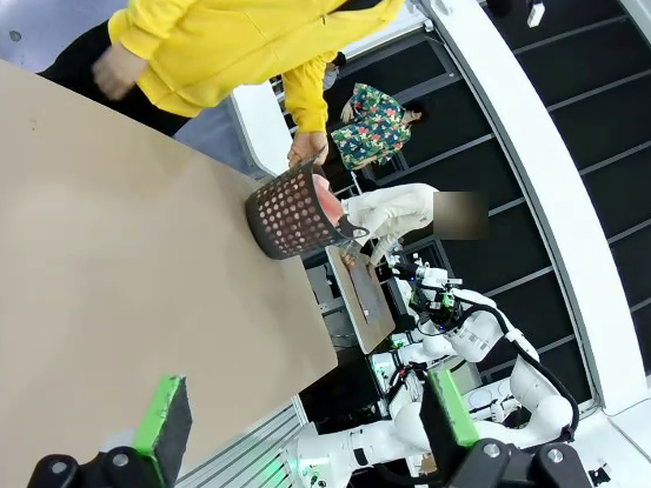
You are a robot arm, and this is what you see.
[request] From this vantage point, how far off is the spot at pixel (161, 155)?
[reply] 77.5 cm.
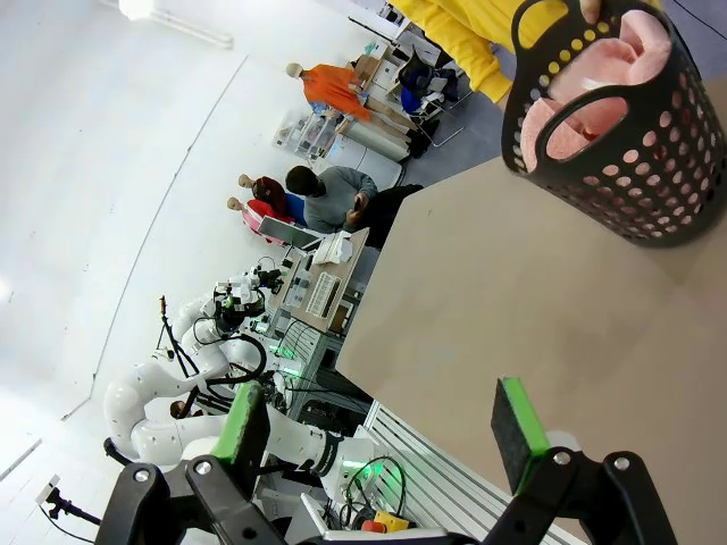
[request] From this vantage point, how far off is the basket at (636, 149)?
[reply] 26.6 cm.
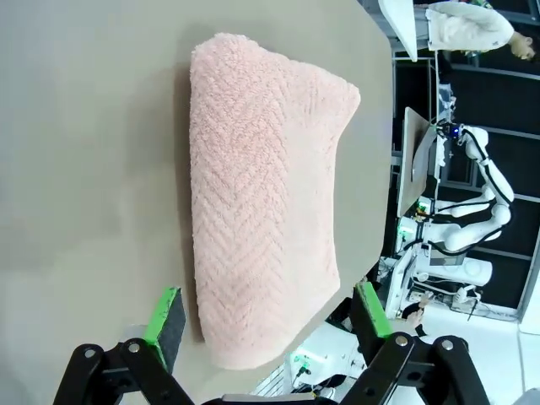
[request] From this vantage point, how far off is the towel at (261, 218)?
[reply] 21.3 cm.
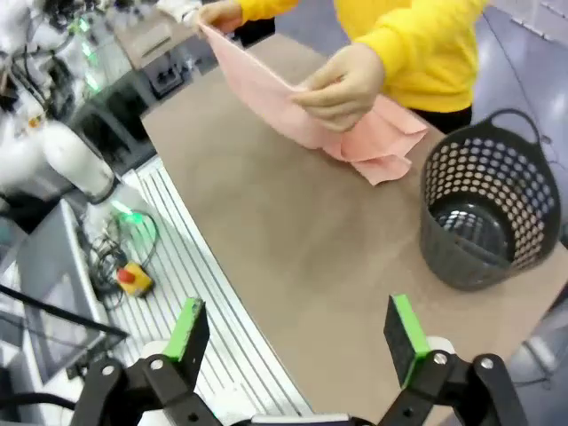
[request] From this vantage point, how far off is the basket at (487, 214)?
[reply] 56.6 cm.
